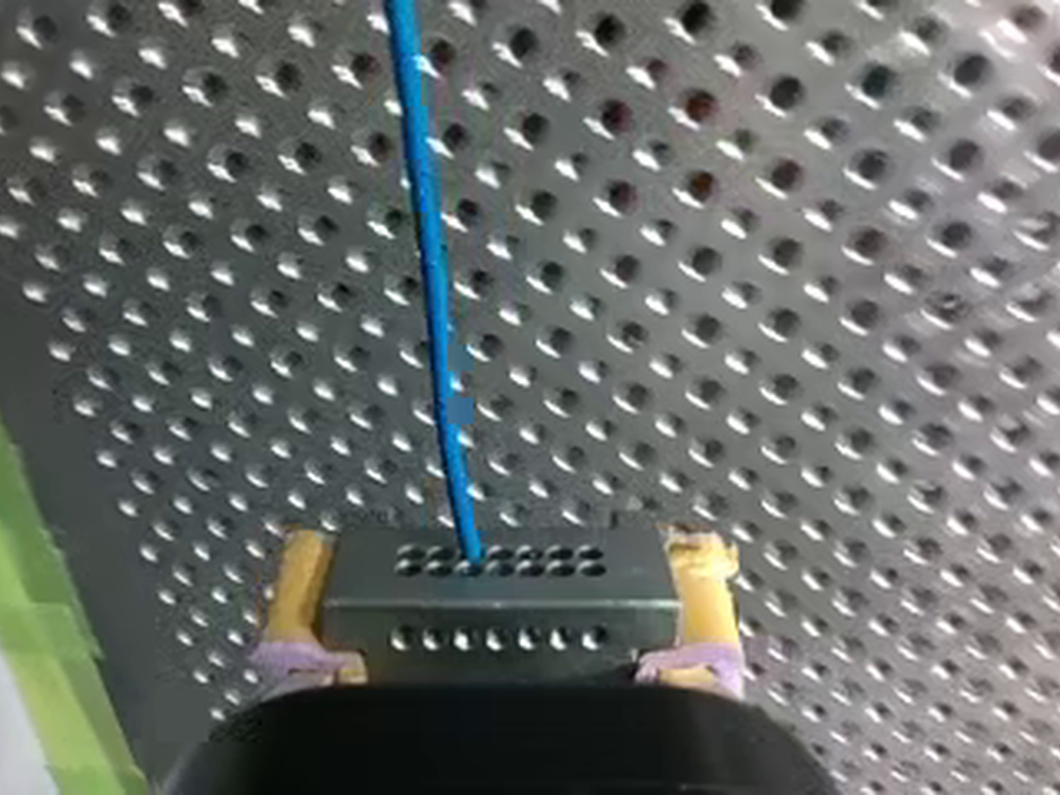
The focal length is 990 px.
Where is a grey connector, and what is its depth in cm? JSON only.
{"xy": [498, 627], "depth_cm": 11.2}
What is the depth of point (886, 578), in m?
0.31
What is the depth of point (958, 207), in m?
0.24
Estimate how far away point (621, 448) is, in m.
0.29
